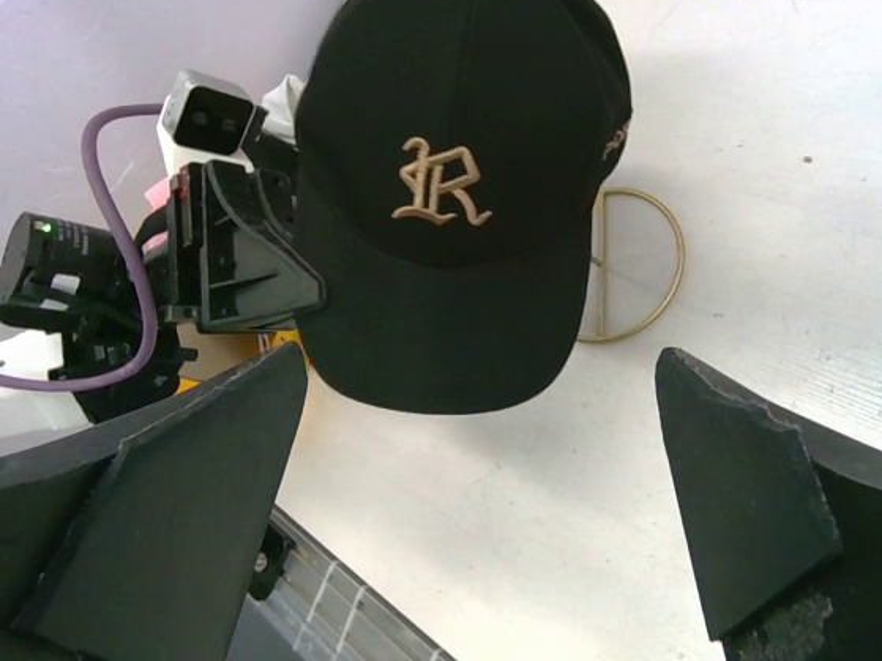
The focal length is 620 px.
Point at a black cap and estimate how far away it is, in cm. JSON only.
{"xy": [464, 109], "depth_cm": 27.0}
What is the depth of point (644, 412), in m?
0.490
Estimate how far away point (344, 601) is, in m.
0.586
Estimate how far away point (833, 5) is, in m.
0.512
